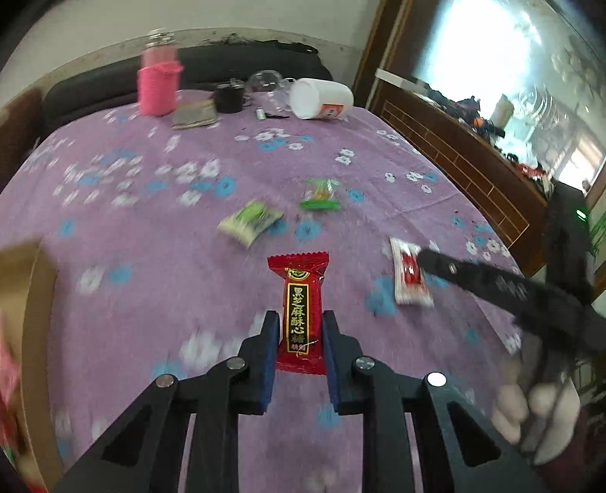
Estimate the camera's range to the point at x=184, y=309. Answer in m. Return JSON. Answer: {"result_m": 0.147}
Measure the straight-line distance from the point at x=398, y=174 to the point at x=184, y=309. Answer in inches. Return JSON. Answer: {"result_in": 13.6}
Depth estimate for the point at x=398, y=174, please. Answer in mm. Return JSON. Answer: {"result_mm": 343}
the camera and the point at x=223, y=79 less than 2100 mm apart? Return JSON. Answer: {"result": true}
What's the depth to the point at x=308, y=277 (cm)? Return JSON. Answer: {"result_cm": 12.3}
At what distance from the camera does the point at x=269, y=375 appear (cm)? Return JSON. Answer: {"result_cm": 7.3}
